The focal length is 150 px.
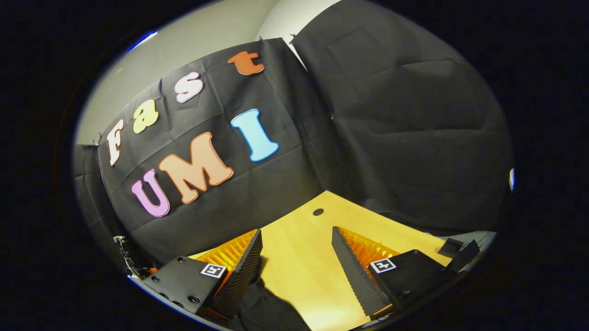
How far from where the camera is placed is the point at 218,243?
76.6cm

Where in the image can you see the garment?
[267, 310]
